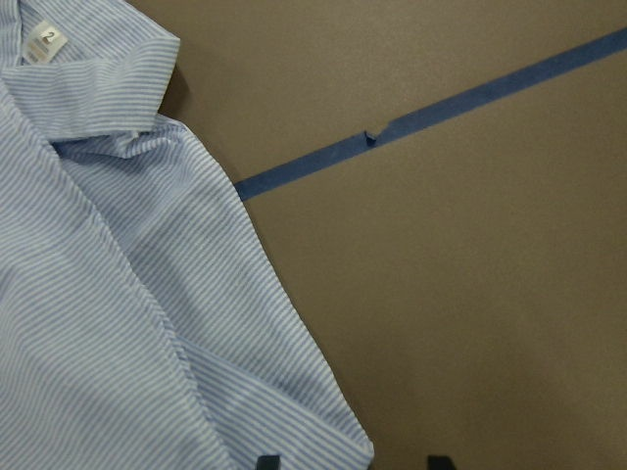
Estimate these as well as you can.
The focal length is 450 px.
- Distance (the spot at pixel x=267, y=164, the spot at pixel x=611, y=144) (cm): 14.8
- lens-to-spot at pixel x=267, y=164 distance (cm): 21.0
- the spot at pixel x=129, y=235 depth from viewpoint (cm): 19.9
- camera depth of the spot at pixel x=611, y=144 (cm): 19.0
- more distant of the spot at pixel x=126, y=176 / the spot at pixel x=7, y=448: spot at pixel x=126, y=176
- measured depth of the spot at pixel x=519, y=200 (cm): 18.9
- the spot at pixel x=70, y=191 depth from viewpoint (cm): 18.5
